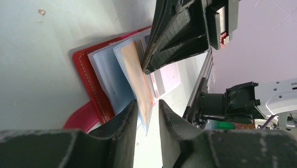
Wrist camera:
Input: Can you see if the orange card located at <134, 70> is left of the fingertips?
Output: Yes.
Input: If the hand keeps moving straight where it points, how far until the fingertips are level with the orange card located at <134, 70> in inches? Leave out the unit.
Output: 1.3
